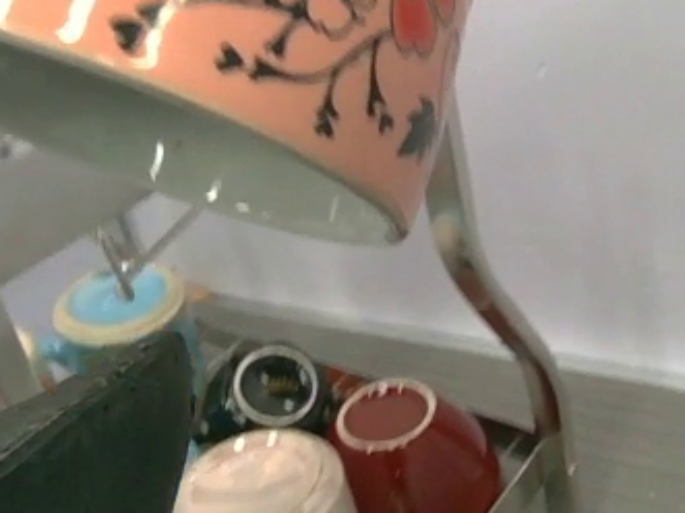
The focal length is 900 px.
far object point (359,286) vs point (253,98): Point (359,286)
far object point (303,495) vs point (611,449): Point (611,449)
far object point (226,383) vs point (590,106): Point (590,106)
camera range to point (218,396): 20.7 inches
